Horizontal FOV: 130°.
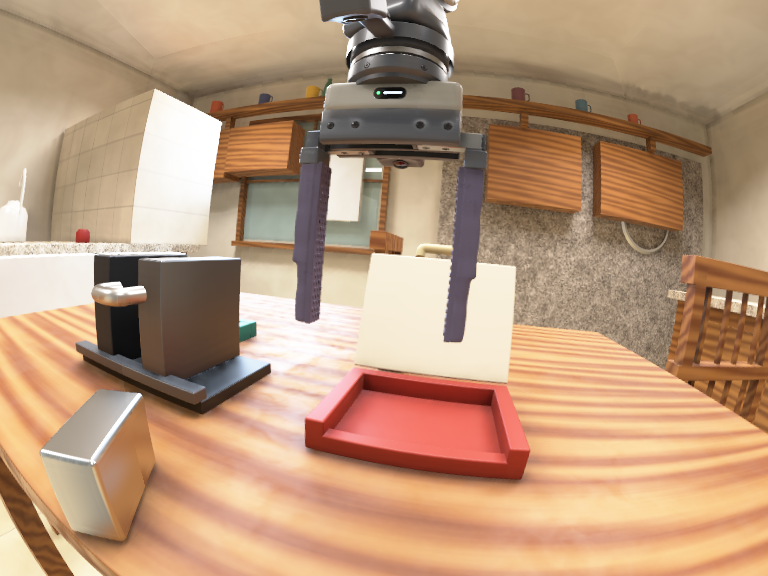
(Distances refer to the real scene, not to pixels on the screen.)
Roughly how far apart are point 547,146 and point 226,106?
3.283m

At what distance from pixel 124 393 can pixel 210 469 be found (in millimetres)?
84

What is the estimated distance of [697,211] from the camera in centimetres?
219.5

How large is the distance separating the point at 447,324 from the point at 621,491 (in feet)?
0.687

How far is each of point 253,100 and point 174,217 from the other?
1929mm

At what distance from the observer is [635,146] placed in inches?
90.29

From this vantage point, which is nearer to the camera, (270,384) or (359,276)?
(270,384)

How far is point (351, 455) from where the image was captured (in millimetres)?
249

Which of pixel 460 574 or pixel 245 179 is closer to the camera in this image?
pixel 460 574

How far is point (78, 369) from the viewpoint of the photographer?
297 millimetres

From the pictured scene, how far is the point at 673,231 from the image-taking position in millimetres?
2283

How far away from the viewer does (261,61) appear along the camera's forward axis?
8.358 feet

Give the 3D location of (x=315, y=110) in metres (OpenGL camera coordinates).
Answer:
(-0.661, 1.714, -2.924)

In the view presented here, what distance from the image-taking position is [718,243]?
6.958 ft

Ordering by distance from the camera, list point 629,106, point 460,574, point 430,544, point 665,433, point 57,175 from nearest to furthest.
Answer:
point 460,574, point 430,544, point 665,433, point 57,175, point 629,106

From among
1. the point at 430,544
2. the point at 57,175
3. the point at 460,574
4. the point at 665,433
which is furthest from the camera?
the point at 57,175

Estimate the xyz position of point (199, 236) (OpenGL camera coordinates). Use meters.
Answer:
(-1.319, 0.368, -2.162)

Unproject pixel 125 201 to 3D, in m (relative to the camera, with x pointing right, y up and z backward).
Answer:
(-1.521, 0.509, -1.547)

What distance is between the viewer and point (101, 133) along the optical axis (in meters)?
1.585

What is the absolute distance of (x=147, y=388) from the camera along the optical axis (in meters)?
0.294

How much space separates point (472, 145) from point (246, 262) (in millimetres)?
3349

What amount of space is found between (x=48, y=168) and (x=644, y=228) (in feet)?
16.764

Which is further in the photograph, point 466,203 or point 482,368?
point 482,368
